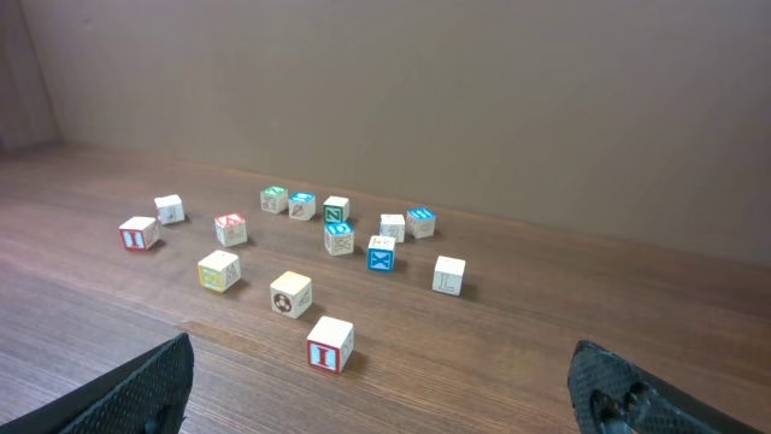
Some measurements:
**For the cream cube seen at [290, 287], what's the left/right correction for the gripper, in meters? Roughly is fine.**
0.09 meters left

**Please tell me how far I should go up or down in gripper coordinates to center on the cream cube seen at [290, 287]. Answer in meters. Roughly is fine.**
0.15 meters down

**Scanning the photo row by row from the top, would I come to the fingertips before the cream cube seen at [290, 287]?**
no

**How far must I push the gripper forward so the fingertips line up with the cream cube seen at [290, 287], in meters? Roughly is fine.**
~0.24 meters

